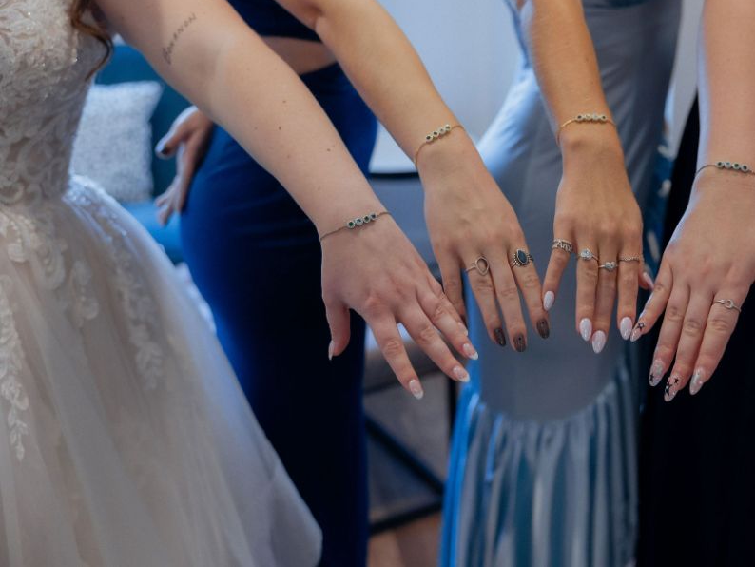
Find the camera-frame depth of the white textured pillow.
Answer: About 10.0 feet
